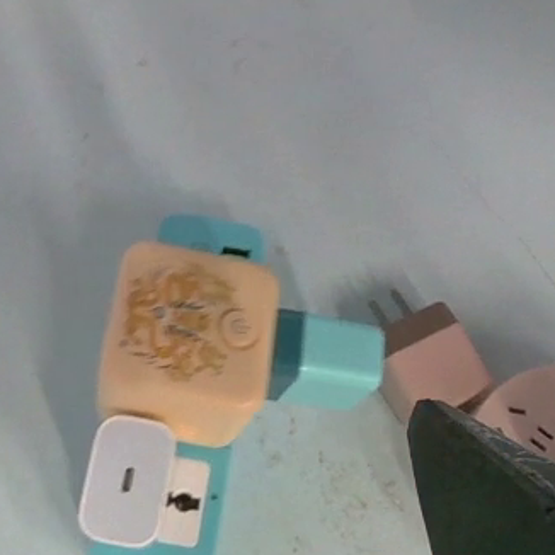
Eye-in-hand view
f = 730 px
The white plug near (131,457) less wide than 1 cm?
No
What is the real-world size of the white plug near (131,457) at its longest?
Around 4.3 cm long.
